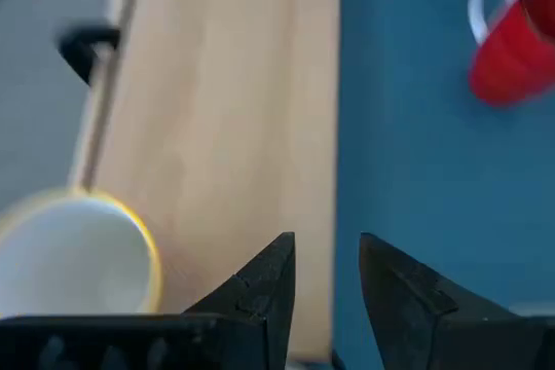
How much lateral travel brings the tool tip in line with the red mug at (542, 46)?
Right: 0.174 m
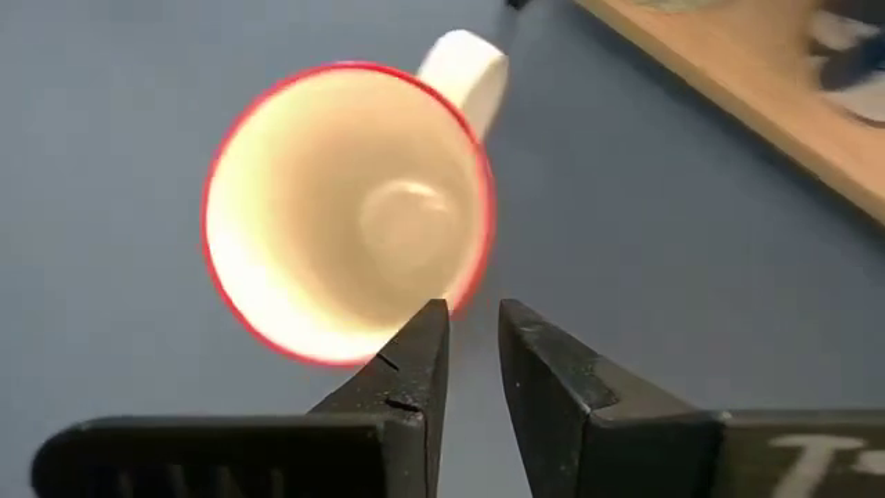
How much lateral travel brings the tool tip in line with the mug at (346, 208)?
Left: 0.047 m
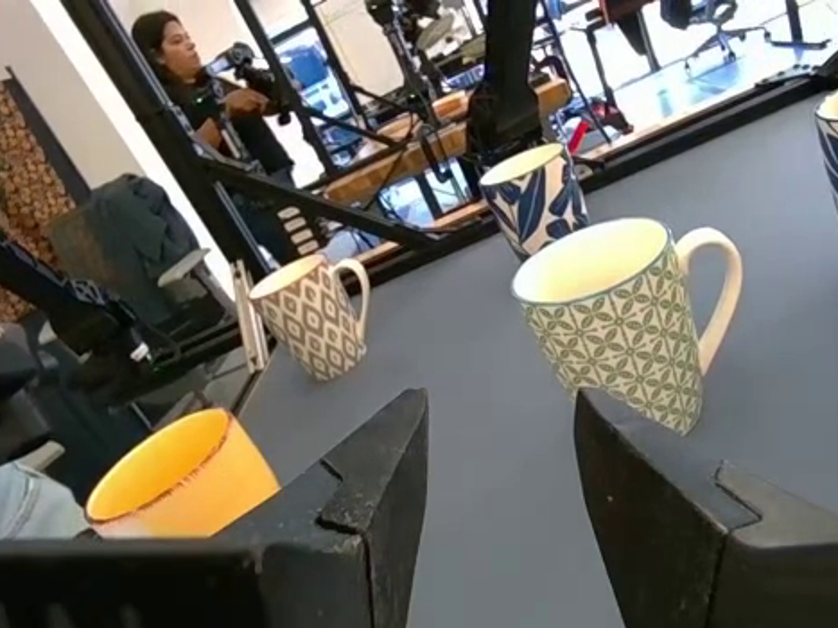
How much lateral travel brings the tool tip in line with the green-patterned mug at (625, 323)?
Right: 0.066 m
